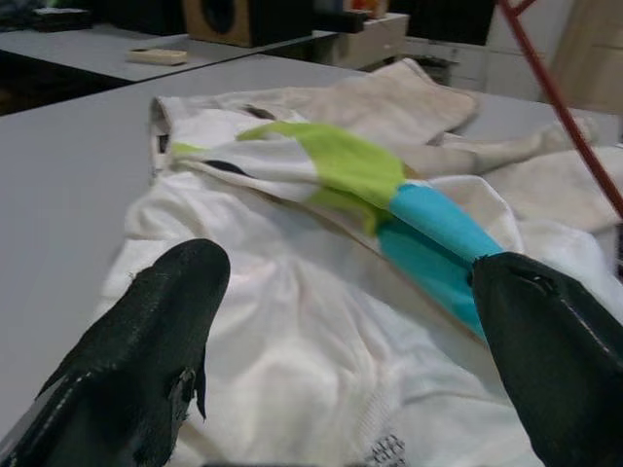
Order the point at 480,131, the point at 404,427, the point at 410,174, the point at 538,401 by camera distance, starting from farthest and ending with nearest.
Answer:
the point at 480,131, the point at 410,174, the point at 404,427, the point at 538,401

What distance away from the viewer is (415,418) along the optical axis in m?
0.179

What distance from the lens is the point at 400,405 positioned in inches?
7.26

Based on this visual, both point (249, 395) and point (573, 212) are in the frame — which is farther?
point (573, 212)

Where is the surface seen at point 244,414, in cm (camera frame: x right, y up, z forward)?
(-3.2, -8.2, 18.1)

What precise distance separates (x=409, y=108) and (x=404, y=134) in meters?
0.070

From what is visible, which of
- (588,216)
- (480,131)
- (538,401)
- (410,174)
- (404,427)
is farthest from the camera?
(480,131)

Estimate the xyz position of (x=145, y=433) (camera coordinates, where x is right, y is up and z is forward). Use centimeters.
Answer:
(-2.8, -3.2, 6.4)

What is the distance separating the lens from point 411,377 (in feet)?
0.627

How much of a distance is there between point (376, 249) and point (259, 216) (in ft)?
0.245

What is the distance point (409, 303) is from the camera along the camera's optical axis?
21.2cm

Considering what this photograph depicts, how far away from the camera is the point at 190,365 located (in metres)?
0.078

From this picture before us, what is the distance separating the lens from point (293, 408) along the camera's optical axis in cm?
18.4

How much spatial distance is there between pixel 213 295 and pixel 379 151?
0.164m

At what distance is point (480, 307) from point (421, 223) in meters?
0.100

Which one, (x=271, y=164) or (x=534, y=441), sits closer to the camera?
(x=534, y=441)

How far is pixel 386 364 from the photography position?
20.0cm

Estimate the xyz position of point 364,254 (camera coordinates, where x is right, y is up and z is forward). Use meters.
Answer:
(0.028, -0.011, 0.226)

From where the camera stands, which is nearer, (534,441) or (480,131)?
(534,441)

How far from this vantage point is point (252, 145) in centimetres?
24.7

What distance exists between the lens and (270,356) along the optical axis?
0.675 ft

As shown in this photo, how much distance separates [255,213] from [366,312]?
0.089 meters
